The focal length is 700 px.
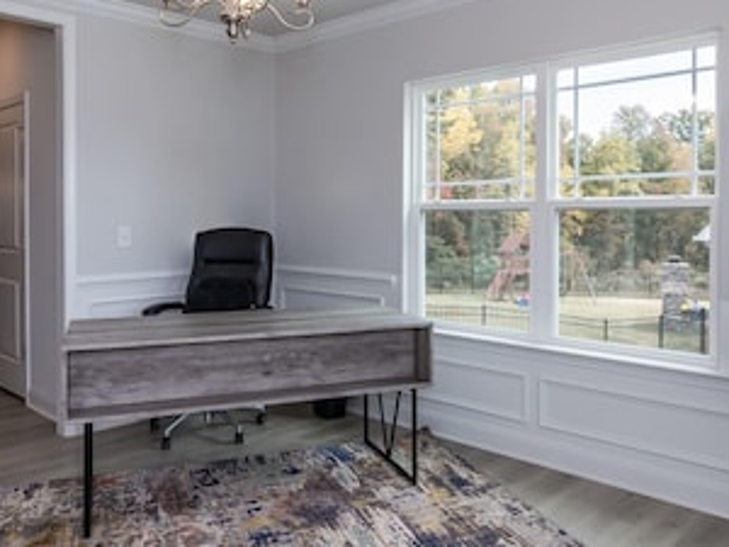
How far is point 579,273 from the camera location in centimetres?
349

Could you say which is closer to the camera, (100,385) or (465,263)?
(100,385)

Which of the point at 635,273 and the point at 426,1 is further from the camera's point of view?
the point at 426,1

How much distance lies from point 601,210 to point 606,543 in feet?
4.94

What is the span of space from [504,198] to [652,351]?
3.63 ft

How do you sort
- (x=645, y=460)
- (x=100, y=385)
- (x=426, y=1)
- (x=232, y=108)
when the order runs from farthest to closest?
(x=232, y=108) > (x=426, y=1) > (x=645, y=460) > (x=100, y=385)

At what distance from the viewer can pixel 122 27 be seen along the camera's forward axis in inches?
165

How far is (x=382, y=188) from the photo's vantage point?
4270 mm

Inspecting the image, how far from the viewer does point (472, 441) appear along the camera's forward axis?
3903 millimetres

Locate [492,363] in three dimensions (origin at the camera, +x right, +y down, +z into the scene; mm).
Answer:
(695, 476, 3787)

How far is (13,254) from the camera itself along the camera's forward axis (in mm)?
4784

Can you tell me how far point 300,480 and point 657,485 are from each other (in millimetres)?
1639

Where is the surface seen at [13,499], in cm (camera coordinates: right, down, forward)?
(-154, 98, 319)

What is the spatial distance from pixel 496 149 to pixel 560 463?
1.67 m

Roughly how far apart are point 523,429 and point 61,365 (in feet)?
7.37

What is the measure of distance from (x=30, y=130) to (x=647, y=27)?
145 inches

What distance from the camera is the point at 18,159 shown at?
4671mm

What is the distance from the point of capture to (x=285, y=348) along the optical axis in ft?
9.95

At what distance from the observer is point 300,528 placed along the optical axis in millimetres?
2895

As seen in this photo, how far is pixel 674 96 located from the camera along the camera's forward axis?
308 cm

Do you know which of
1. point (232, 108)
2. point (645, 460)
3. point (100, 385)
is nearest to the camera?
point (100, 385)

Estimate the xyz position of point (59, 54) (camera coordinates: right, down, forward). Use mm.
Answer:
(-1758, -1274, 4023)

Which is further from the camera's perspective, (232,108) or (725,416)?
(232,108)
